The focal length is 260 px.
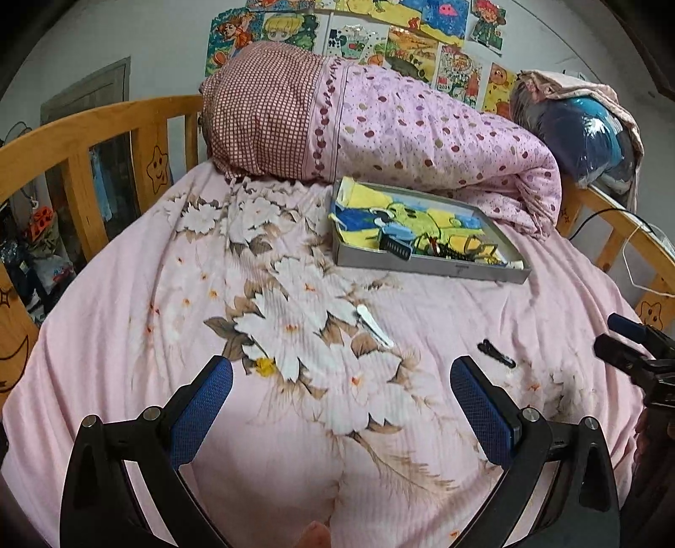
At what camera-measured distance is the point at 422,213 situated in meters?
0.517

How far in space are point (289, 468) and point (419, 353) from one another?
0.164 metres

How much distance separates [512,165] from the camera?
1.513 feet

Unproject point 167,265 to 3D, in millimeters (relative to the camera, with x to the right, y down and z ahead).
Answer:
(-207, -23, 264)

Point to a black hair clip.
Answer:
(497, 353)

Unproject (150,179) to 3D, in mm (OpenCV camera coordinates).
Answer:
(-364, -202, 373)

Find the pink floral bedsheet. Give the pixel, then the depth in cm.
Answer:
[127,295], 20.3 cm

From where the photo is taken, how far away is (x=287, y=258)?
13.08 inches

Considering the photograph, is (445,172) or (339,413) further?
(445,172)

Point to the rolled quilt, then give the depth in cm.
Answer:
(422, 134), 45.3 cm

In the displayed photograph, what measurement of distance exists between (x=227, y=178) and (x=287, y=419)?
519 mm

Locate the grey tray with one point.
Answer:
(425, 266)

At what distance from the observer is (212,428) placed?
0.158m

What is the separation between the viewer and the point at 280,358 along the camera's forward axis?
22.0cm

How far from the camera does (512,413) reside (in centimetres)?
6.1

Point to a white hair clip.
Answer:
(374, 326)

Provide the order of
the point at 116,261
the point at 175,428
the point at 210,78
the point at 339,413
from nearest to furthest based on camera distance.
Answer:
1. the point at 175,428
2. the point at 339,413
3. the point at 116,261
4. the point at 210,78

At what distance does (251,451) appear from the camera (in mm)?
151

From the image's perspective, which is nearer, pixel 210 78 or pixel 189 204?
pixel 189 204

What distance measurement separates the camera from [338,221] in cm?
33.3

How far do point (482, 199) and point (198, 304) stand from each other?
26.22 inches

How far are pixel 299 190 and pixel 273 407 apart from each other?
44.8cm
